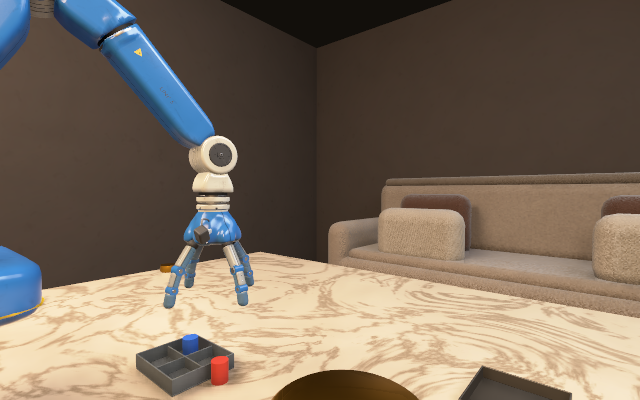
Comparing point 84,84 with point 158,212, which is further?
point 158,212

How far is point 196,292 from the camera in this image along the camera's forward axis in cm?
120.6

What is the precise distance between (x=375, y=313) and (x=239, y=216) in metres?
2.42

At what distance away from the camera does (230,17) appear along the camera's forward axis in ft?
10.22

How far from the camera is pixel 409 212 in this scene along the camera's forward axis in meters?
2.36

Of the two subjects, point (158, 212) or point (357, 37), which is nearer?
point (158, 212)

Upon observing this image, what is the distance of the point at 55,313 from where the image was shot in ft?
3.27

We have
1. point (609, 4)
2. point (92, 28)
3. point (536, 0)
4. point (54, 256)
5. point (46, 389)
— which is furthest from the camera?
point (536, 0)

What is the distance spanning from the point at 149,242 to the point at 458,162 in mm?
2647

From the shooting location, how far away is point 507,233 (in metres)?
2.53

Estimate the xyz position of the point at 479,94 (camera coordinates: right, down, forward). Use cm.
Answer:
(135.8, -89.8, 289.4)

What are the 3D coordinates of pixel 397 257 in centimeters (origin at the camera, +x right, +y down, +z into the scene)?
(53.7, 39.8, 235.5)

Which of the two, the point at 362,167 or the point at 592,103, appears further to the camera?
the point at 362,167

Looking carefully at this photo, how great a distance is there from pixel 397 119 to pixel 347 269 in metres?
2.23

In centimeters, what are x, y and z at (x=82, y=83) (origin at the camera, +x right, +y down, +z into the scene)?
(-156.8, -76.9, 224.5)

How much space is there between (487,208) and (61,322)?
2.62 m

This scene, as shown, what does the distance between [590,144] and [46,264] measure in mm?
3731

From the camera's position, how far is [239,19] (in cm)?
319.0

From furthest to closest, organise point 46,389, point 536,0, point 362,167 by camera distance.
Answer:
1. point 362,167
2. point 536,0
3. point 46,389

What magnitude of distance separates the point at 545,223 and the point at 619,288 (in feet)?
2.68

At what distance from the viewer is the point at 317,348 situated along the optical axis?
0.78m

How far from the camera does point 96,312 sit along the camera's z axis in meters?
1.01

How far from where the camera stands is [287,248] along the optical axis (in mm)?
3726
